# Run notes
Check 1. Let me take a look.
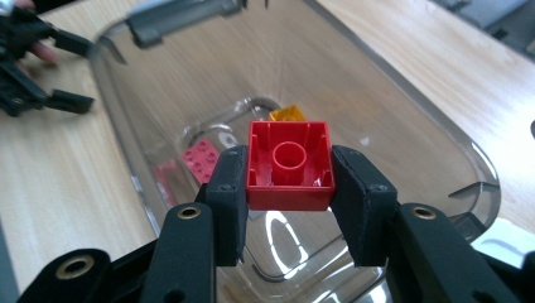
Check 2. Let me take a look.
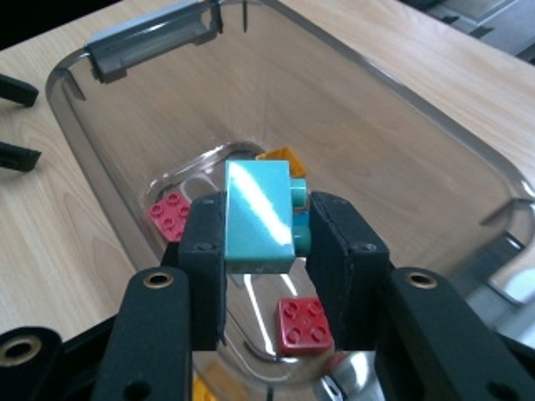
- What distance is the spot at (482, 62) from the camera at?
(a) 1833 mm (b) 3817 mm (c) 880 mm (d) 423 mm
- d
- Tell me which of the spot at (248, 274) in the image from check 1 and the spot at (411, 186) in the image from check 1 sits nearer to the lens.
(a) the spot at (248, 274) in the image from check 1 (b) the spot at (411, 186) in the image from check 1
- b
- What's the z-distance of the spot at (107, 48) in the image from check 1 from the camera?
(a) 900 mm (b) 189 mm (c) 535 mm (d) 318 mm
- b
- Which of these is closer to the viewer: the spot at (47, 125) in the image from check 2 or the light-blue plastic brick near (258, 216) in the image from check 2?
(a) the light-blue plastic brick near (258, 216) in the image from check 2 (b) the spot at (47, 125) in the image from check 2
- a
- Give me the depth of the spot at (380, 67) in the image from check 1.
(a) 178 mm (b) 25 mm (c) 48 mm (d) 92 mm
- a
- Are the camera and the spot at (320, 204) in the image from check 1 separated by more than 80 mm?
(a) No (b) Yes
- b
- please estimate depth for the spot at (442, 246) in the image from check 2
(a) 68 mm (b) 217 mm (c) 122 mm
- b
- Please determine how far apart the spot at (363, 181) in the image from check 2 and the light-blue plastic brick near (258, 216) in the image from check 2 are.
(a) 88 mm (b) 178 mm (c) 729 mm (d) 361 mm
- b
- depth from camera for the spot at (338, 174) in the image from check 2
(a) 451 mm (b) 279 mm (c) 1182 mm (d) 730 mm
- b
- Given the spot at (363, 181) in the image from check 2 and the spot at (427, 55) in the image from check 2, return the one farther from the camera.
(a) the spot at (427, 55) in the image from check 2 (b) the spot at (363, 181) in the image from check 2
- a
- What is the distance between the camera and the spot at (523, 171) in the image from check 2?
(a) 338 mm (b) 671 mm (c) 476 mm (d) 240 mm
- a
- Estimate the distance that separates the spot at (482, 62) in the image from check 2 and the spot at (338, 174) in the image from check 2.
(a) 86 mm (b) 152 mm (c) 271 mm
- c
